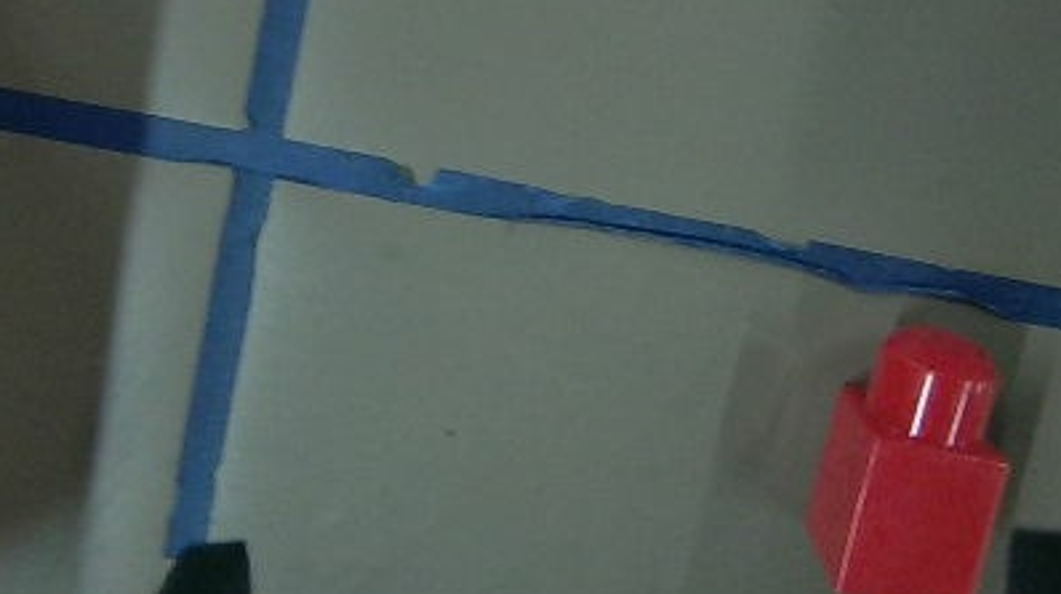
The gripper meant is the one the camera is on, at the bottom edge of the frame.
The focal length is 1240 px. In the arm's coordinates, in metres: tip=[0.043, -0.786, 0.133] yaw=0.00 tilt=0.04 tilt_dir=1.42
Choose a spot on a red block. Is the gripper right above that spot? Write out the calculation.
Red block: at (913, 475)
Spot straight below the gripper: (579, 318)
Gap right in the image ~ 0.070 m
Gap up in the image ~ -0.029 m
Image right, in the arm's axes = (cos(yaw), sin(yaw)) = (cos(0.00), sin(0.00)) = (1.000, 0.000)
Image up, in the arm's axes = (-sin(yaw), cos(yaw)) = (0.000, 1.000)
Move = gap right * image right + gap up * image up = 0.070 * (1.000, 0.000) + (-0.029) * (0.000, 1.000) = (0.070, -0.029) m
Goal = tip + move = (0.043, -0.786) + (0.070, -0.029) = (0.113, -0.815) m
Distance to move = sqrt(0.070**2 + (-0.029)**2) = 0.076 m
Lined up (within 0.02 m)? 0.076 >= 0.02, so no
